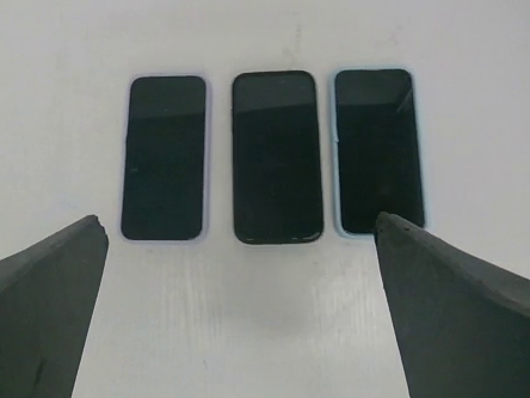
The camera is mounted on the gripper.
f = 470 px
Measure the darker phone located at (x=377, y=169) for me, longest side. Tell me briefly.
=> It comes to about 0.125m.
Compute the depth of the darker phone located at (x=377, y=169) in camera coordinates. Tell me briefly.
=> The camera is 0.391m from the darker phone located at (x=377, y=169).
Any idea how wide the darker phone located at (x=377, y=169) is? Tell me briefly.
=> It's about 0.071m across.
